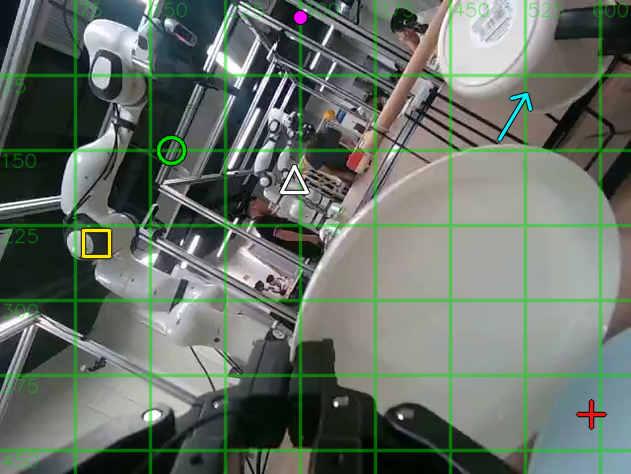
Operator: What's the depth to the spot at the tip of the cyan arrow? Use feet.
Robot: 0.9 ft
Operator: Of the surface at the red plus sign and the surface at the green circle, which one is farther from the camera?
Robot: the surface at the green circle
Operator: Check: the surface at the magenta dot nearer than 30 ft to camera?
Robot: yes
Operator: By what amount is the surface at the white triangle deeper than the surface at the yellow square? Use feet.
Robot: 9.7 ft
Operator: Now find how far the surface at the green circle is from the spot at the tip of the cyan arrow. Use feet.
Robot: 7.9 ft
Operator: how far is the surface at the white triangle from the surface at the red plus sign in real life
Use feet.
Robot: 12.5 ft
